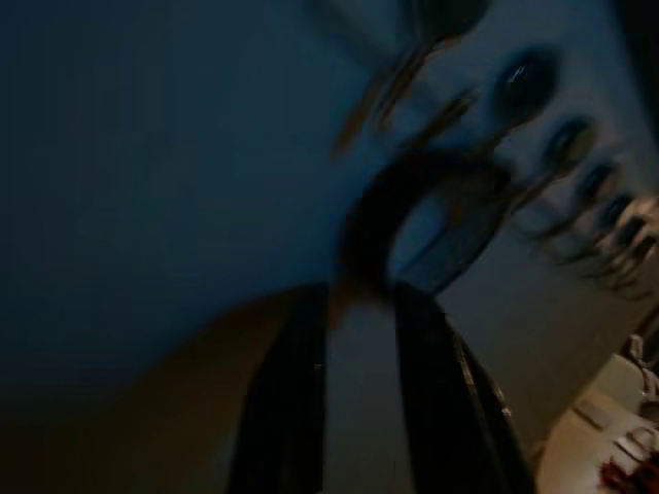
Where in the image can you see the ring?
(426,221)

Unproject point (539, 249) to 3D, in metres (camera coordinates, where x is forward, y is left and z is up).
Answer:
(0.195, -0.101, 0.000)

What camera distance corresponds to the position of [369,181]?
0.108m

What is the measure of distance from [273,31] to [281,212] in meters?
0.039

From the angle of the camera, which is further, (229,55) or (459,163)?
(459,163)

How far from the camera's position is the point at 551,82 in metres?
0.127

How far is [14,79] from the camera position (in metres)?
0.062

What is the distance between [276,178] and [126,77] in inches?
1.41

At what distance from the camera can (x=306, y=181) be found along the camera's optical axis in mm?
98

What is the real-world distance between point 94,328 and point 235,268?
0.034m

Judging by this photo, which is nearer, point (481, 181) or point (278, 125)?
point (278, 125)

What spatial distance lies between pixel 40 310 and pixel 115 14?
0.191 ft

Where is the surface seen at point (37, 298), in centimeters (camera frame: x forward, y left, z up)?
(8.1, 5.8, -1.0)

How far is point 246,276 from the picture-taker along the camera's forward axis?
0.104 meters

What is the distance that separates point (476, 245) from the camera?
0.141 meters

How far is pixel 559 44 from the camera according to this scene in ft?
0.390

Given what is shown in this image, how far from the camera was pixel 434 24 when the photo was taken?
9.0 centimetres
